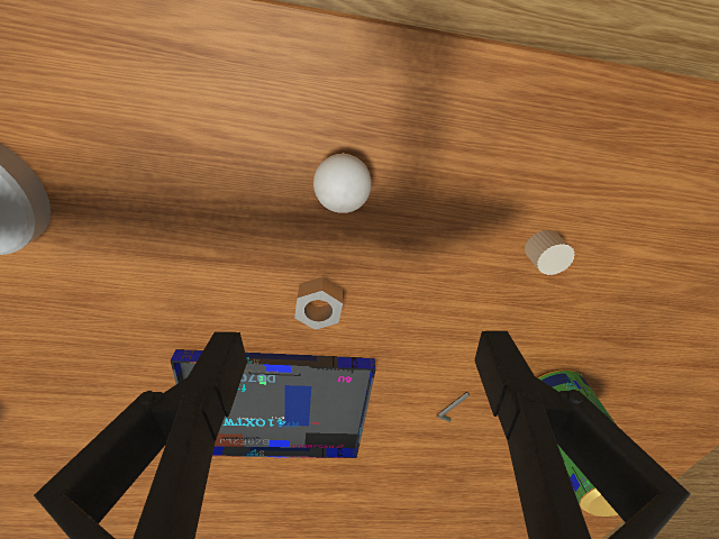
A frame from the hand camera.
depth of the spot at <702, 1>
=> 77.9 centimetres.
What depth would a depth sensor at the camera report for the cap at pixel <549, 252>?
=> 28.1 centimetres.
Say whether the ball at pixel <342, 183> is located less than 50 centimetres from the camera that shot this.
=> Yes.
depth from camera for the hex key at pixel <452, 407>
=> 42.0 centimetres.
Between the spot at <677, 412> and the tray at pixel <292, 405>, how far is it?
=> 48.7 centimetres.
